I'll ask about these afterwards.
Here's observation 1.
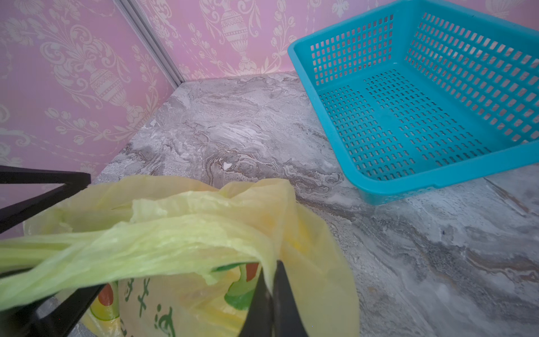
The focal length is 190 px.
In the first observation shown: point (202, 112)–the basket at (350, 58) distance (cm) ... 39.3
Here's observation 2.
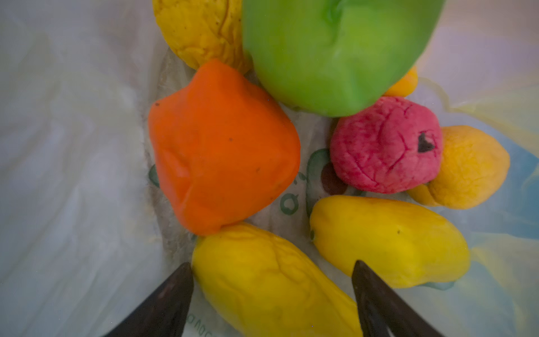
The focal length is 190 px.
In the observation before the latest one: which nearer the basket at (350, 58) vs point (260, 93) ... basket at (350, 58)
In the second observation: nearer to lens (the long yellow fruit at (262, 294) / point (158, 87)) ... long yellow fruit at (262, 294)
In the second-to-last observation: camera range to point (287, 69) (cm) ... 56.1
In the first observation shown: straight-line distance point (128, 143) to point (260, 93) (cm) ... 41.0
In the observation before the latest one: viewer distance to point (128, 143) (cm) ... 55.2
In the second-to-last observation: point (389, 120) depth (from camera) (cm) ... 33.3
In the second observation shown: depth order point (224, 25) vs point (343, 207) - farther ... point (343, 207)
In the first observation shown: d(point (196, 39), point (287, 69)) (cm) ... 30.3
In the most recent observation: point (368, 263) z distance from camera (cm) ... 11.2
